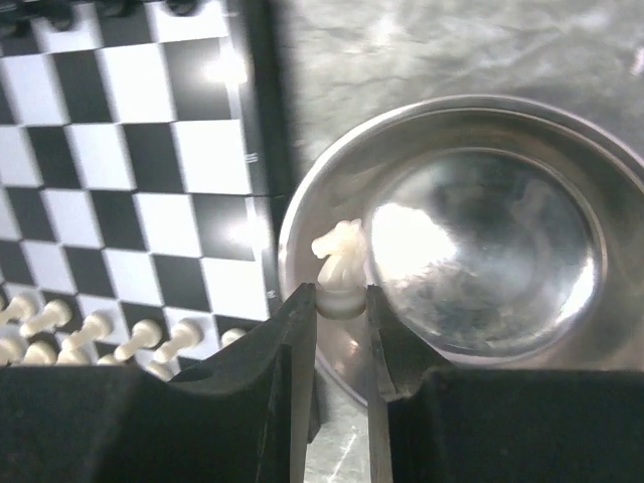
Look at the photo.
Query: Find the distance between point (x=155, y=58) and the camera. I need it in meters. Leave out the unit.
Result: 0.187
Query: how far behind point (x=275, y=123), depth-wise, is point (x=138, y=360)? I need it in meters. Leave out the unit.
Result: 0.072
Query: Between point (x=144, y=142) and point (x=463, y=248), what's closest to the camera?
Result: point (x=463, y=248)
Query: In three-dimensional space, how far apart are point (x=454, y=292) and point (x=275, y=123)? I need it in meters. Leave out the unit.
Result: 0.105
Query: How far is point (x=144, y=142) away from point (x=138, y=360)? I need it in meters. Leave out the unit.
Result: 0.125
